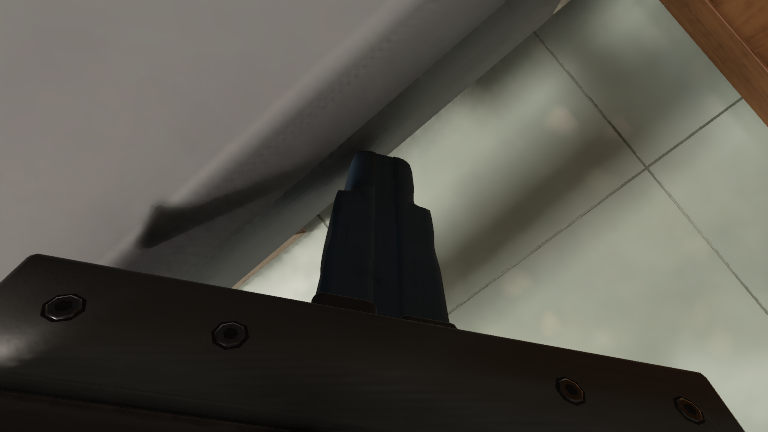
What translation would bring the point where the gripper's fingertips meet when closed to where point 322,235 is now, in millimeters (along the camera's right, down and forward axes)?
(-90, 42, 491)

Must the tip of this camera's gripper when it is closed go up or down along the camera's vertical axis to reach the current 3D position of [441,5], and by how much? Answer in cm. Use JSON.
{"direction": "up", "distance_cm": 2.5}

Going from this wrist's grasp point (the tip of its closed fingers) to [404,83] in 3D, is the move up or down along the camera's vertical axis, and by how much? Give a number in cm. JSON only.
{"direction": "up", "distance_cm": 1.8}

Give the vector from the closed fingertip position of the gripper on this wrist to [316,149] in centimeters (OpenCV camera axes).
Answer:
(-1.3, -0.2, -5.4)

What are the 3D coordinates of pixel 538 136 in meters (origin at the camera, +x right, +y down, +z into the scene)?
(0.215, -0.111, 0.598)

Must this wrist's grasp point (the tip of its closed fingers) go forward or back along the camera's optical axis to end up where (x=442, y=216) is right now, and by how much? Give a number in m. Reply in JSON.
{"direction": "forward", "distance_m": 0.466}

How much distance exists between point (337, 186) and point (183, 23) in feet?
0.328

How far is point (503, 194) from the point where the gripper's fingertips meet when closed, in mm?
485

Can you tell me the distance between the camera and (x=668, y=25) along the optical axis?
572 mm

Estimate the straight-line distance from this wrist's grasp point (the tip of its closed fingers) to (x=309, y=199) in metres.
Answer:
0.026

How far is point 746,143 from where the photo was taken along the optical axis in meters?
0.563

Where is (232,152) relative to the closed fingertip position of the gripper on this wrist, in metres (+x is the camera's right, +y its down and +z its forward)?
(-0.024, 0.002, -0.078)

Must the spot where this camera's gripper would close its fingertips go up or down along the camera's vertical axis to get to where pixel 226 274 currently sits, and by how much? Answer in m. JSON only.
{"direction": "down", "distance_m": 0.036}

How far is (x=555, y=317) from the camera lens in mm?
601

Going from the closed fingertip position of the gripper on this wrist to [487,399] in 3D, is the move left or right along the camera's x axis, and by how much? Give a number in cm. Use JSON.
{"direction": "right", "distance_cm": 1.7}

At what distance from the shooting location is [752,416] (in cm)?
57.0

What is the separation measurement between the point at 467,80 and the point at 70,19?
13.1 cm

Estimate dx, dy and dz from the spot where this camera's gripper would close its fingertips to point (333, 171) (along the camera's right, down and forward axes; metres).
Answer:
(-0.015, -0.002, -0.006)

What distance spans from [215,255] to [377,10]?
9.3 centimetres

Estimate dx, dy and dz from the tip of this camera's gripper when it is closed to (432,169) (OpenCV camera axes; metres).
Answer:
(0.072, -0.054, 0.466)
